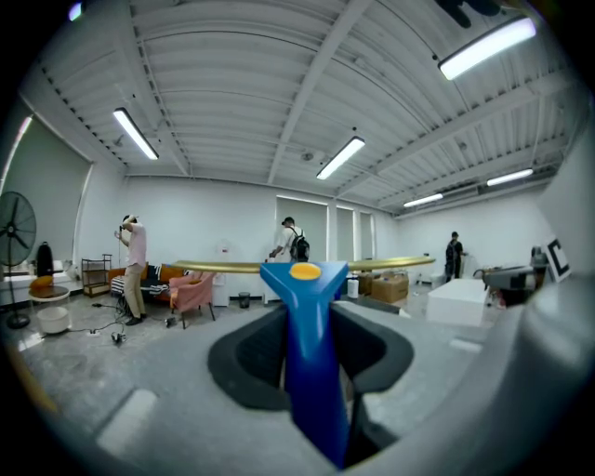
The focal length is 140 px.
Prompt: Could you estimate how far the spot at pixel <350, 289> is from the camera in m? Tell me briefly.
Response: 1.09 meters or so.

Prompt: Is it the case that the spot at pixel <206, 240> lies farther from the camera than the spot at pixel <362, 137>? Return a boolean.
Response: true

Prompt: So how far away from us is the spot at pixel <208, 251> in this picture in m? Tell me briefly.
Response: That's 2.67 meters.

Prompt: What's the camera's distance to the spot at pixel <223, 234> in m? Tell me briefly.
Response: Looks like 2.83 meters.

